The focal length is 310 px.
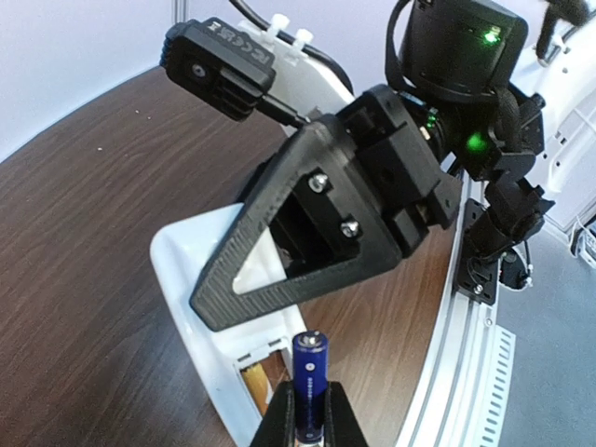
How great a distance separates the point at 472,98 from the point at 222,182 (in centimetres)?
33.6

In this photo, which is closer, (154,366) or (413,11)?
(413,11)

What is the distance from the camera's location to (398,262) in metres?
0.122

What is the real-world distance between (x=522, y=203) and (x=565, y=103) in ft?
0.549

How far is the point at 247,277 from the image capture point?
4.42 inches

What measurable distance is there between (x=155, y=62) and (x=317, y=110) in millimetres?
715

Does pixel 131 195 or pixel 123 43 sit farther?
pixel 123 43

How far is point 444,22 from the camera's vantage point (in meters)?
0.119

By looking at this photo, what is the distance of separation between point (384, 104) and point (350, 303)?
265 millimetres

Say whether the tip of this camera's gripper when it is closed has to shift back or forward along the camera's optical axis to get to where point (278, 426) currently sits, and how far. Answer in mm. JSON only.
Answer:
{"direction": "back", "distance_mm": 27}

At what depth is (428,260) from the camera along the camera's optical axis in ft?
1.316

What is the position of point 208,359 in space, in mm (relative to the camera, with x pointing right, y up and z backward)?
(-36, -46, -105)

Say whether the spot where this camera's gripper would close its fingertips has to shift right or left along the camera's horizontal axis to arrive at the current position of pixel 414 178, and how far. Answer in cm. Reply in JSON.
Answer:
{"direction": "right", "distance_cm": 3.9}

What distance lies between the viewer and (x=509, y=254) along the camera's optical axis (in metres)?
0.433

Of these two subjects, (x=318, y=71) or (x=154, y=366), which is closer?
(x=318, y=71)

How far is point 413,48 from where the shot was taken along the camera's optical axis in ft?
0.470

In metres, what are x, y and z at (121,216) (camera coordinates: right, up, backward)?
(-0.230, 0.021, -0.346)

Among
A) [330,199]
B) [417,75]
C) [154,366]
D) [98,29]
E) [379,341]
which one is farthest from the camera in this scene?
[98,29]

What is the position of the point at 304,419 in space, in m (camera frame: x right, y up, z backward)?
(-0.001, -0.059, -0.087)

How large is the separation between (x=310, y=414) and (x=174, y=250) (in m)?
0.072

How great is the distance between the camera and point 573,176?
0.455 metres

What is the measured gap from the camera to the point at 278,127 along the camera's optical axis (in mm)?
514

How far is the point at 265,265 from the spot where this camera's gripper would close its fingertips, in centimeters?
5.0

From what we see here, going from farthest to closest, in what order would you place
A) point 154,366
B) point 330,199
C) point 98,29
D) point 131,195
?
point 98,29
point 131,195
point 154,366
point 330,199

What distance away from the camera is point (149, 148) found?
1.402ft

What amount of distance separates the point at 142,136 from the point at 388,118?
45.8cm

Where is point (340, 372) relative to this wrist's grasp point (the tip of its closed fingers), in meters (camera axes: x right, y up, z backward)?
(0.033, -0.086, -0.197)
